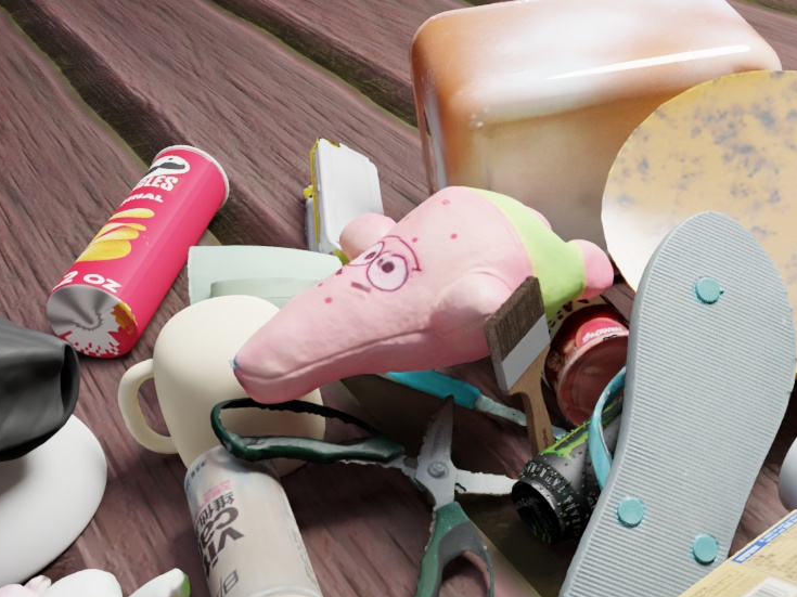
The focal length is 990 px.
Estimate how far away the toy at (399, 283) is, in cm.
59.4
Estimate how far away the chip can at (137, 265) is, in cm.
80.8
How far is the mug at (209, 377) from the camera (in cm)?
62.5
